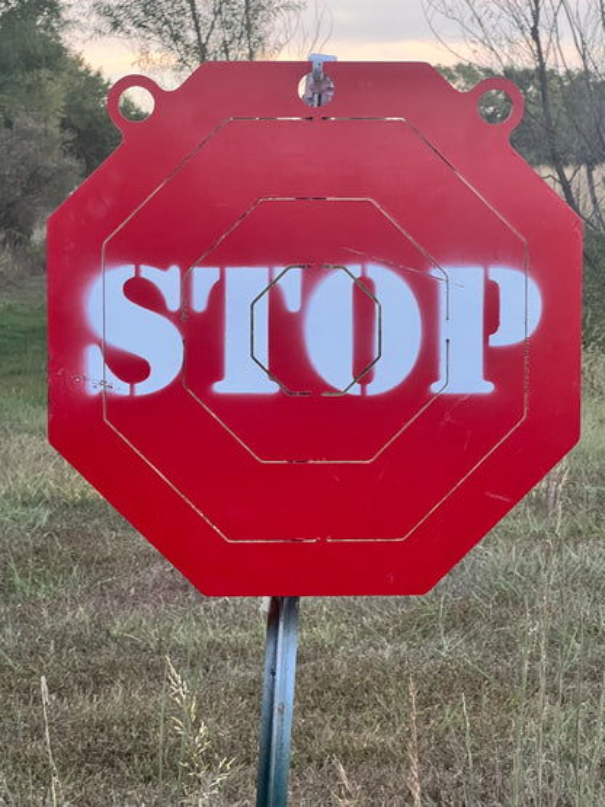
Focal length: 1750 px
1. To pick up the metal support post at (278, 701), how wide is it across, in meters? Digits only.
0.03
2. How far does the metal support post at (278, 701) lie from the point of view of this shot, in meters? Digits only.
2.04
